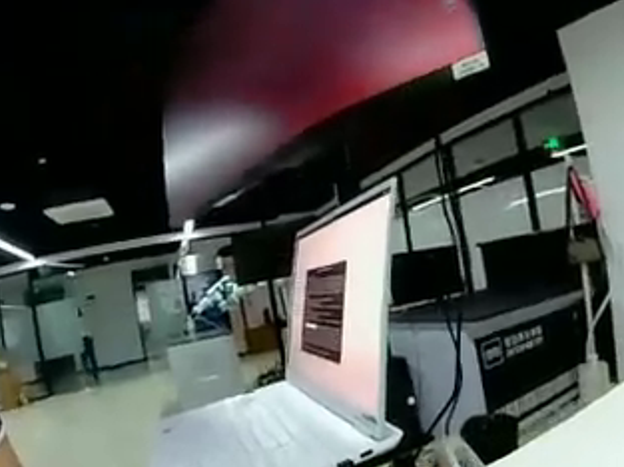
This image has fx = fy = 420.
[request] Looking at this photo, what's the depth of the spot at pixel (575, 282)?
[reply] Roughly 7.6 ft.
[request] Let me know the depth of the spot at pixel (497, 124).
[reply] About 12.1 ft from the camera.
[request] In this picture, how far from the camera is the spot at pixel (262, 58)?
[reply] Close to 1.6 ft.
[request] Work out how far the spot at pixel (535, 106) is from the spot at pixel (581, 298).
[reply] The distance is about 6.4 ft.
